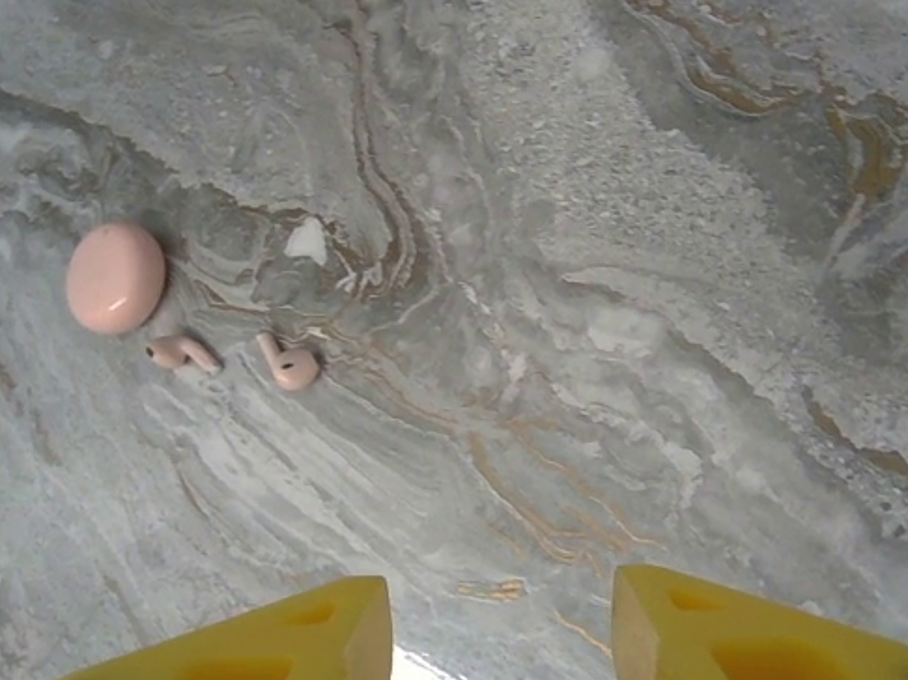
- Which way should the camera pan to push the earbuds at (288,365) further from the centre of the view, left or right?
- Right.
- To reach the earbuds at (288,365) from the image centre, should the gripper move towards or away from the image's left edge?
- Towards.
